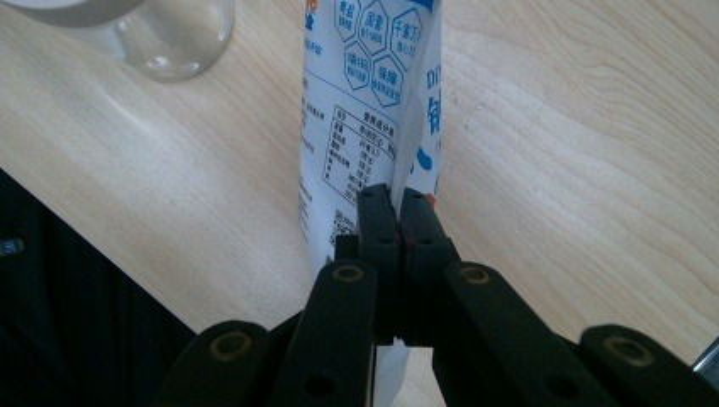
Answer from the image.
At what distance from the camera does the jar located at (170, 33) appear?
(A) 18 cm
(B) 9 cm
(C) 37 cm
(A)
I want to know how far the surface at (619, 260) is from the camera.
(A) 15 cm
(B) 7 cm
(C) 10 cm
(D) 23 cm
(D)
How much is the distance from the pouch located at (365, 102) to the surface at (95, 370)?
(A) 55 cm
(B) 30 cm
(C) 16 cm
(B)
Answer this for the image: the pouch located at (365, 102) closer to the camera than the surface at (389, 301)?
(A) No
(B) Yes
(A)
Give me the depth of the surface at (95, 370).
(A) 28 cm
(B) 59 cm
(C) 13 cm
(A)
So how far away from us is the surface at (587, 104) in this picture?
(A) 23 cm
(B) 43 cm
(A)
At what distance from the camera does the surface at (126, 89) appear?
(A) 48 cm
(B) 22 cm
(B)
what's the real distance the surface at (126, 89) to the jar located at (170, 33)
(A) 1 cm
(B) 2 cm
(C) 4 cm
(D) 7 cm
(D)
